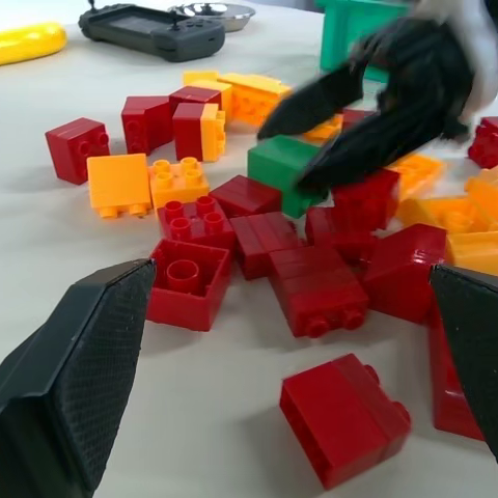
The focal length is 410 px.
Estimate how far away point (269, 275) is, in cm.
20.7
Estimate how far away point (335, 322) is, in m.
0.183
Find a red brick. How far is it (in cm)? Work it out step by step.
Location: (344, 416)
Endpoints: (298, 439), (384, 392)
Span in pixels = √((384 − 298)² + (439 − 392)²) = 98 px
Actual span ≈ 3.4 cm
Distance from the camera = focal length × actual span / span in pixels = 410 × 3.4 / 98 = 14.2 cm
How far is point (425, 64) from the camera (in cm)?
18.3
